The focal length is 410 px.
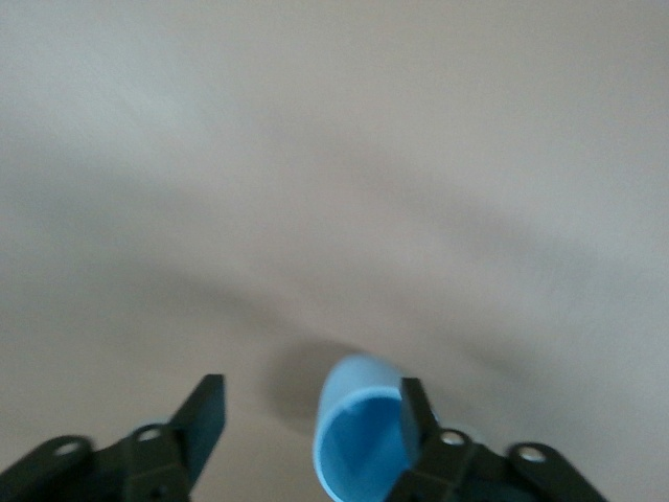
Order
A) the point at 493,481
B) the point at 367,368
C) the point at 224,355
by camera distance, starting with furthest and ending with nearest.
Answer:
the point at 224,355 > the point at 367,368 > the point at 493,481

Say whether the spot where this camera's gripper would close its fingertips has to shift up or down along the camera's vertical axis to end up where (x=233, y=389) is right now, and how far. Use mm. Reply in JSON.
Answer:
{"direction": "down", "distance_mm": 47}

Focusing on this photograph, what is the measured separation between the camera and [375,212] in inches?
12.80

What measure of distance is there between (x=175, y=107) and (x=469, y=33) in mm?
239

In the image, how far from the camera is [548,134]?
326 millimetres

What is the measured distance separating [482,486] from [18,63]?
0.400 meters

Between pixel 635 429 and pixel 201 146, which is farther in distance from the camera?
pixel 635 429

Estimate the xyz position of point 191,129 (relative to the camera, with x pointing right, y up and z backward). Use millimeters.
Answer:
(-114, 98, -314)

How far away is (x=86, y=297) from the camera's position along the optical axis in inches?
12.57

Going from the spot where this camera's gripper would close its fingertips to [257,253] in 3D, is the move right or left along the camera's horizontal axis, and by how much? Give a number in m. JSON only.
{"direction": "left", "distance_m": 0.053}

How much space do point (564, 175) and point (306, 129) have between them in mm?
213

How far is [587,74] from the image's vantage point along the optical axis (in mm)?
324

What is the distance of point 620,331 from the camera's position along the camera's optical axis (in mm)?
339

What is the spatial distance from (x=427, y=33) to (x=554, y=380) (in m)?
0.302

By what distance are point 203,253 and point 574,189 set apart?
305mm

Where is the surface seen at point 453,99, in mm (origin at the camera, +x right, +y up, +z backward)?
(92, 124, -321)

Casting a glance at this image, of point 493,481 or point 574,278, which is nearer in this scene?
point 493,481

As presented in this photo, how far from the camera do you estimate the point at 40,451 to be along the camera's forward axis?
0.344 ft

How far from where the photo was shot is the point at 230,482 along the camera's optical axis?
1.102 ft

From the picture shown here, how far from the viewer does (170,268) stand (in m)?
0.321

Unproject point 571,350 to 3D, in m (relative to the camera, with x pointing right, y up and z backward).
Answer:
(0.196, -0.080, -0.338)

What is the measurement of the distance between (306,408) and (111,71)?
30.7 cm

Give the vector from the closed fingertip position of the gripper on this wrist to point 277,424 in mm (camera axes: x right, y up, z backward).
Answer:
(-40, -77, -170)

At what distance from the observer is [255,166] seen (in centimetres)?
31.8

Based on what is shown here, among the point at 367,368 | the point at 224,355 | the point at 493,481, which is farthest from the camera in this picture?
the point at 224,355

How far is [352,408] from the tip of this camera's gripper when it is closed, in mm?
159
